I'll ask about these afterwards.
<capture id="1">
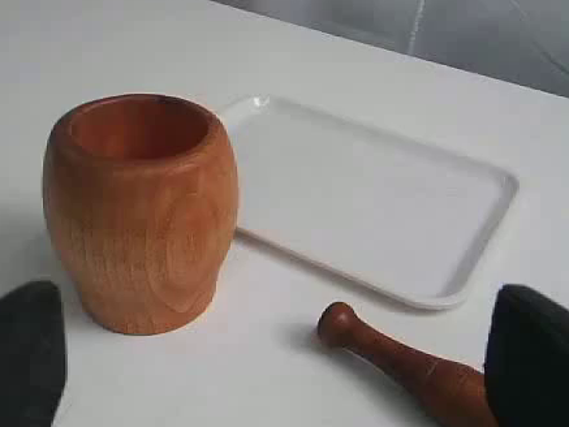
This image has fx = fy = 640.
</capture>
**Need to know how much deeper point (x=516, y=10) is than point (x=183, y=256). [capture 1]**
around 0.439 m

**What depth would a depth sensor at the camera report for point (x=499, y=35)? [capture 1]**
around 0.780 m

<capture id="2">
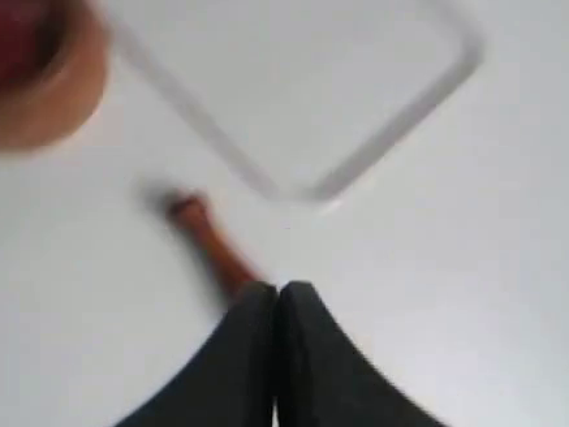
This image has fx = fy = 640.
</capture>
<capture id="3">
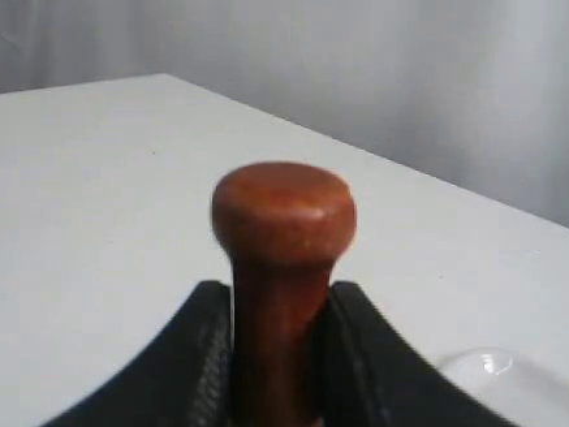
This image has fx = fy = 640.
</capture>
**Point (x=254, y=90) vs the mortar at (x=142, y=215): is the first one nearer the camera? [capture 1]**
nope

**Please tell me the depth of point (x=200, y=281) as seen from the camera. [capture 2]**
around 0.359 m

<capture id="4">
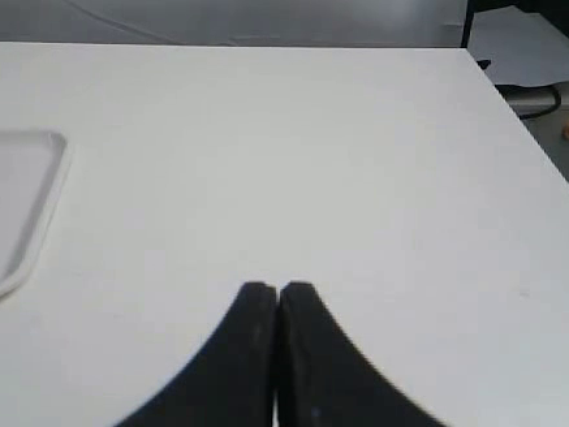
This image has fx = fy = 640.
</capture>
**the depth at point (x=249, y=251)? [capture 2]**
around 0.371 m

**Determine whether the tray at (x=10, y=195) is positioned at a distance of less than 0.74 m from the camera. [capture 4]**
yep

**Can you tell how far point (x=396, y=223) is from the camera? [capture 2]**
around 0.405 m

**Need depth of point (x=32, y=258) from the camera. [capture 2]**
around 0.332 m

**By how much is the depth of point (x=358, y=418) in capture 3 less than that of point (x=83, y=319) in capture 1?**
0.290 m

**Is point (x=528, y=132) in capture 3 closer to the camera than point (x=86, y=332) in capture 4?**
nope

